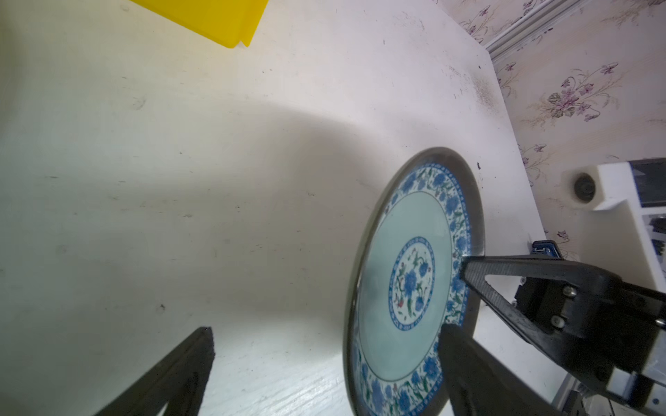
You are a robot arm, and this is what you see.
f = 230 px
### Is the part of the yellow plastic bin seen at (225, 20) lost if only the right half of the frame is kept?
yes

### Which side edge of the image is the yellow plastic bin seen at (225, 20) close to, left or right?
left

